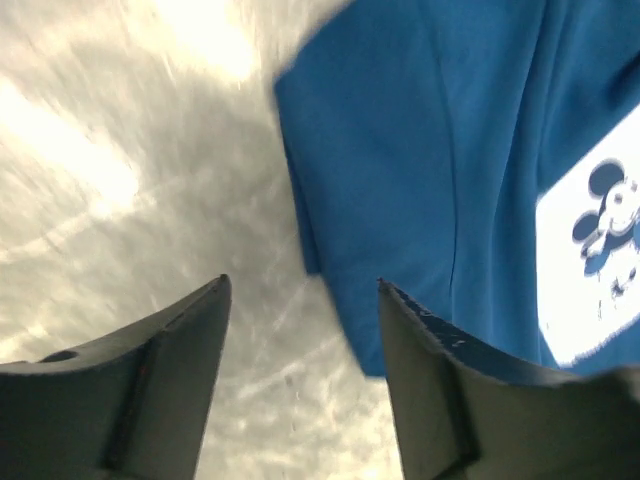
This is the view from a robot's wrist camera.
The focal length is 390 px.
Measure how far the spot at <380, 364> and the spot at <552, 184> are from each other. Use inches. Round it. Close to 6 in.
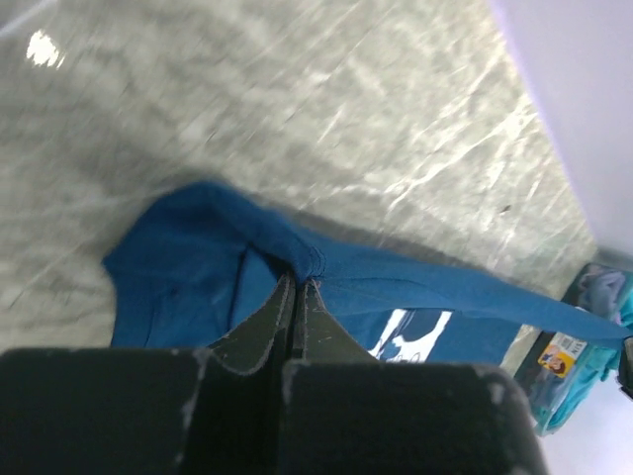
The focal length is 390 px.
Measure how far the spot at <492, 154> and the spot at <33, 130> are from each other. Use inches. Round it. Close to 14 in.
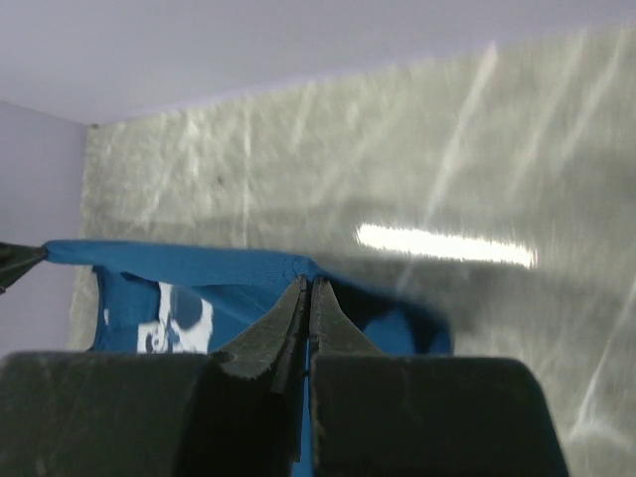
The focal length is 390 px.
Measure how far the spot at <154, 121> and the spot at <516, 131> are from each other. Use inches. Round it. Close to 19 in.
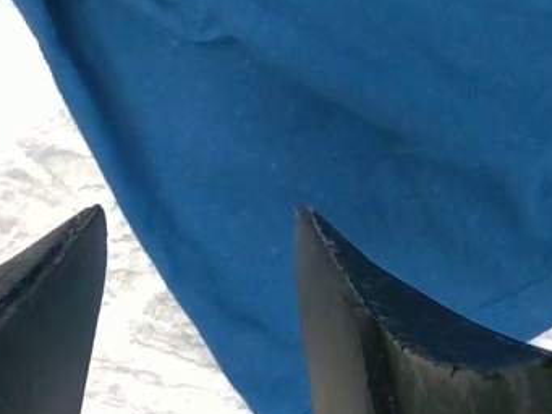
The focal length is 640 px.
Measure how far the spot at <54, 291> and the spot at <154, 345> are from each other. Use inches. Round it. Close to 6 in.
